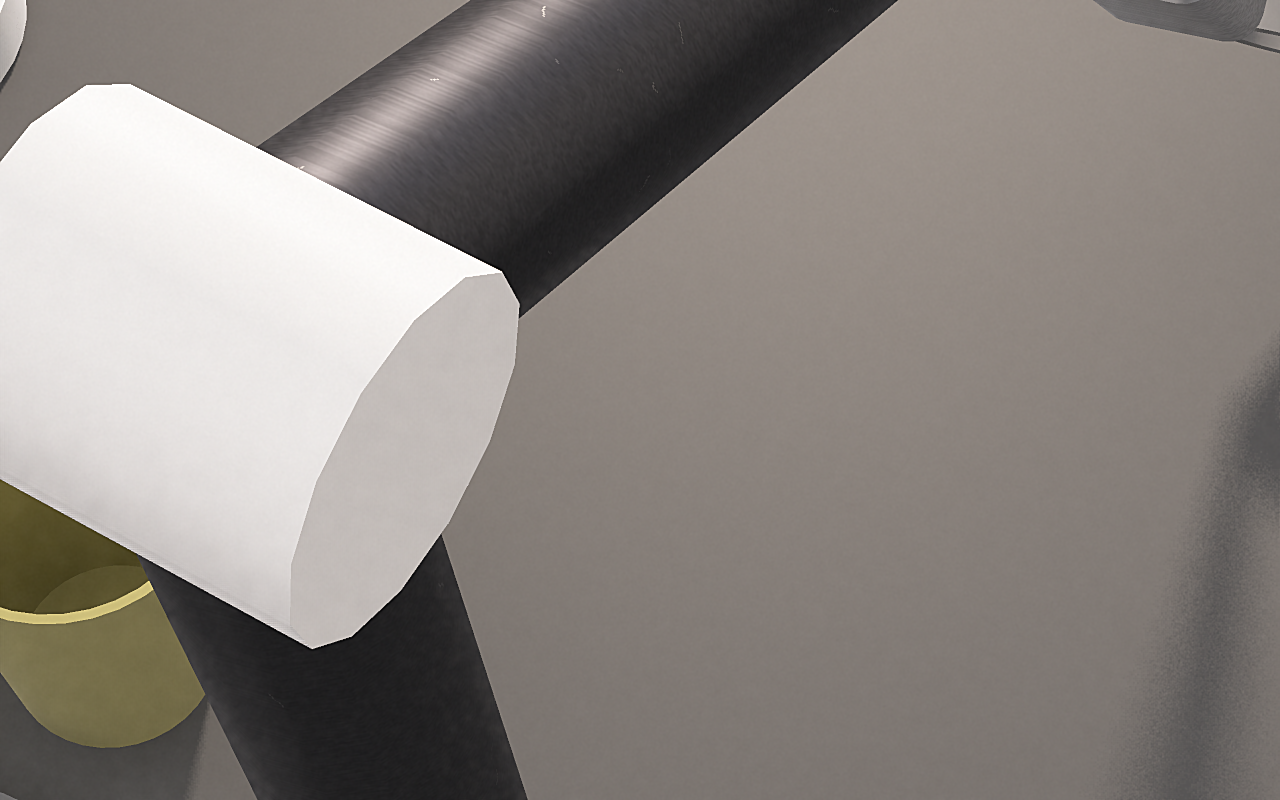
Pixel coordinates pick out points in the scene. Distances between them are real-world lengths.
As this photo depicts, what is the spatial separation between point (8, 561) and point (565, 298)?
0.197 meters

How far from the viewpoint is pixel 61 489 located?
0.635 metres

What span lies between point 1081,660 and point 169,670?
0.269 metres

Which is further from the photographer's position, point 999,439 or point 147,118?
point 999,439

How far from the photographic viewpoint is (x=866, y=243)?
4.332 feet

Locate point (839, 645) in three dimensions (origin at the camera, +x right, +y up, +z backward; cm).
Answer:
(6.0, -7.3, -125.0)

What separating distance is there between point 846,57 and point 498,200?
0.688 meters

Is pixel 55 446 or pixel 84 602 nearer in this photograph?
pixel 55 446

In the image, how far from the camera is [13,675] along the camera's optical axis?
1200 mm

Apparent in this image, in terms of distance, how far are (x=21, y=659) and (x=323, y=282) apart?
58.1 centimetres

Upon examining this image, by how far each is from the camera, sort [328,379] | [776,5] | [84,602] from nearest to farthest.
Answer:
1. [328,379]
2. [776,5]
3. [84,602]

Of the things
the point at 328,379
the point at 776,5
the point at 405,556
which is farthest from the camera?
the point at 776,5

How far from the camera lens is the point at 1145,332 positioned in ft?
4.266

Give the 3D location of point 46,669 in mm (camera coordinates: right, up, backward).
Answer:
(-167, -76, -1180)

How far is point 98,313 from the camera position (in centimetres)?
62.0

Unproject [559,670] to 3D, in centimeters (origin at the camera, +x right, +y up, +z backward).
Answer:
(-2.4, -8.1, -124.9)

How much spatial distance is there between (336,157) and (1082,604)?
0.627 metres

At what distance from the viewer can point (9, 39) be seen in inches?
53.33

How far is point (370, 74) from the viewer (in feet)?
2.286

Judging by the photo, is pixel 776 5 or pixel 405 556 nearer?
pixel 405 556

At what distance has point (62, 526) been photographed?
1247mm

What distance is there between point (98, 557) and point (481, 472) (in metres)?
0.119

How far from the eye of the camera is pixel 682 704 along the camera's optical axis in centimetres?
124.2
